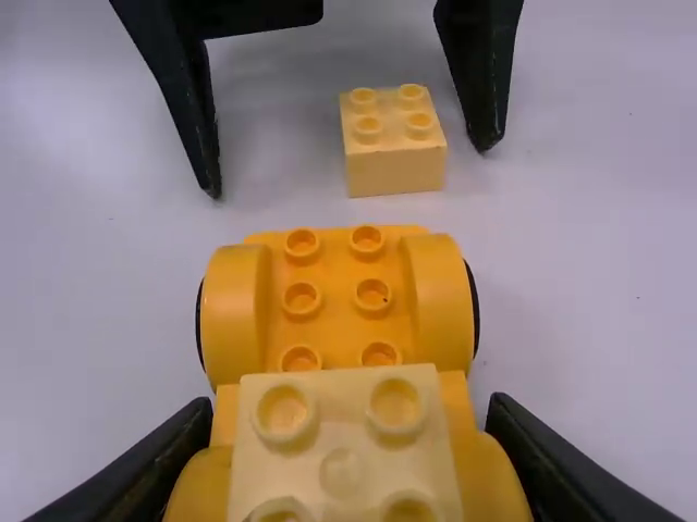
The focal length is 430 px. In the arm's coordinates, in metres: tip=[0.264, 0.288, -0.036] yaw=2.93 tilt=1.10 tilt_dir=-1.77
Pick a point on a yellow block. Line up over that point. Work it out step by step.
Yellow block: pixel (296, 299)
Going straight down, the gripper lands at: (352, 422)
Error right in the picture ≈ -0.012 m
Error up in the picture ≈ 0.023 m
Picture right, in the arm's axes = (cos(yaw), sin(yaw)) = (cos(2.93), sin(2.93)) = (-0.978, 0.210)
Picture up, in the arm's axes = (-sin(yaw), cos(yaw)) = (-0.210, -0.978)
Move = error right * picture right + error up * picture up = -0.012 * (-0.978, 0.210) + 0.023 * (-0.210, -0.978) = (0.007, -0.025) m
New position = tip + move = (0.264, 0.288) + (0.007, -0.025) = (0.271, 0.263) m
Length of the move = sqrt(0.007^2 + (-0.025)^2) = 0.026 m
Lined up to begin with (within 0.02 m)? 0.026 >= 0.02, so no
